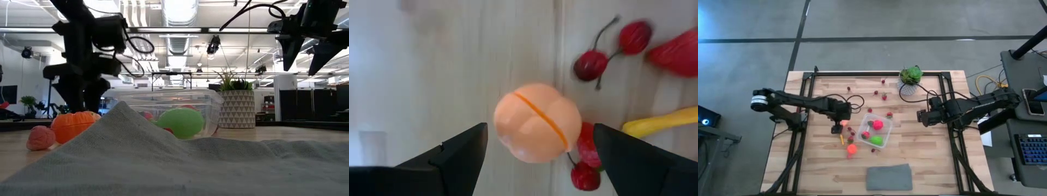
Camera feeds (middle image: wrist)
lateral/vertical alignment correction for the peach-coloured toy fruit at pixel x=537, y=122
(Unit: m) No need to be exact.
=> left by 0.00 m, up by 0.01 m
